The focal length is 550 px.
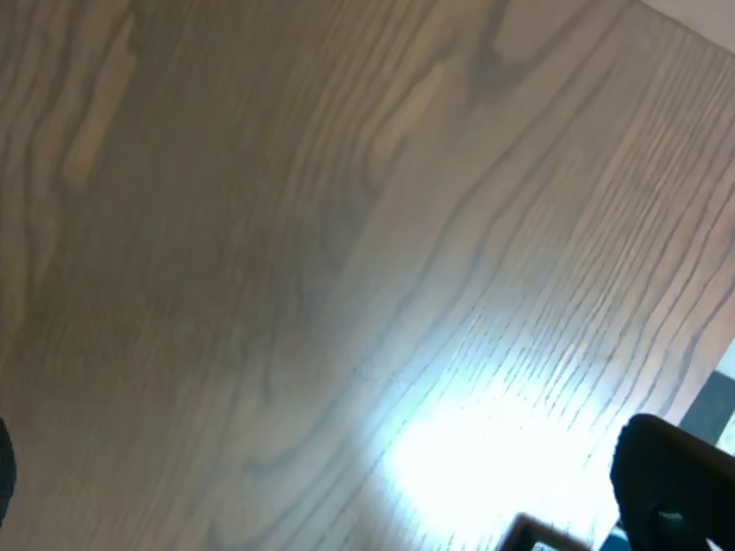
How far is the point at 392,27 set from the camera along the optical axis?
0.355m

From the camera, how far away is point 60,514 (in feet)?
1.269

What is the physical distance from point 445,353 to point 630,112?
20.3cm

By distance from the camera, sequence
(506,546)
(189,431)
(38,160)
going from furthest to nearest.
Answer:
(506,546)
(189,431)
(38,160)

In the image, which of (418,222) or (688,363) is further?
(688,363)

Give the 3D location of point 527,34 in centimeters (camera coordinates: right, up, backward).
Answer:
(10.3, 15.7, -36.4)

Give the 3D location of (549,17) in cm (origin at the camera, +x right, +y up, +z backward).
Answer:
(11.7, 16.8, -36.4)

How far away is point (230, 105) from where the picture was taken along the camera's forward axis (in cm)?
35.3

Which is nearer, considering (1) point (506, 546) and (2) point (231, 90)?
(2) point (231, 90)

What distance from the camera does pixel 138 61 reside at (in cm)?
34.3

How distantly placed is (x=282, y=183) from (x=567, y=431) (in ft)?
0.885

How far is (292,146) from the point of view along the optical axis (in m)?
0.361

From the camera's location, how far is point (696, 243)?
1.308 ft

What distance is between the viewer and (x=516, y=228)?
38.5 centimetres

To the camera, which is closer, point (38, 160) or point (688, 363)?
point (38, 160)

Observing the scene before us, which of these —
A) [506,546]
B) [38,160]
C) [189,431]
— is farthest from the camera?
[506,546]

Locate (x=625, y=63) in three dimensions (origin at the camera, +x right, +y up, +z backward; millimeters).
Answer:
(169, 140, -374)

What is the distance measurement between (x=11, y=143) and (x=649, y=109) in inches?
16.75

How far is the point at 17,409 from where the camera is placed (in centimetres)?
37.1

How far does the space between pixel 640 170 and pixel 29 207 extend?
41.4 centimetres

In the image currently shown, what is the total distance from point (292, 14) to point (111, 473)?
34.4 centimetres

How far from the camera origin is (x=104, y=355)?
1.217 feet

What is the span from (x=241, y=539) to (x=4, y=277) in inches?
10.01
